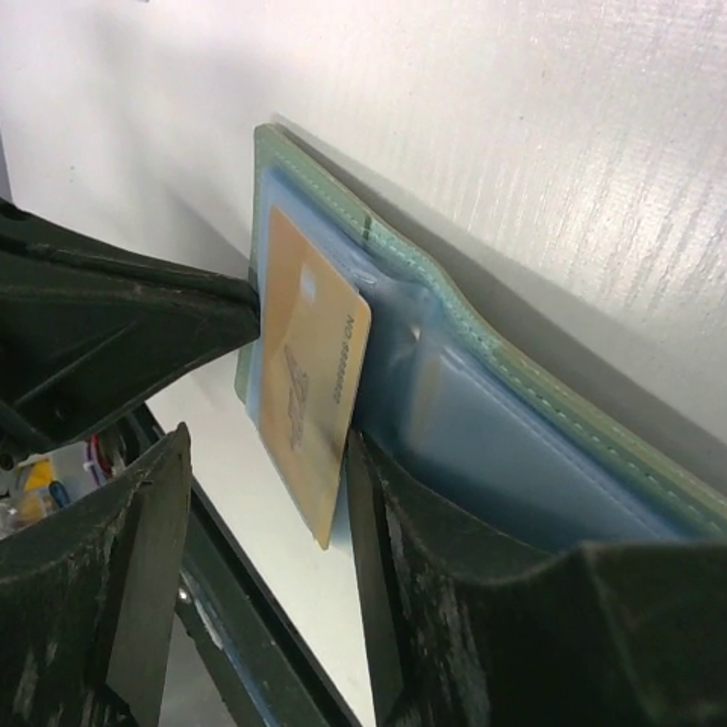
Verify: TCP axis passes within 40 millimetres of the tan-gold credit card. Answer: Yep
How far ahead of the fingertips is the tan-gold credit card, measured along the gripper's pointing direction? A rough figure will do. Answer: 21 millimetres
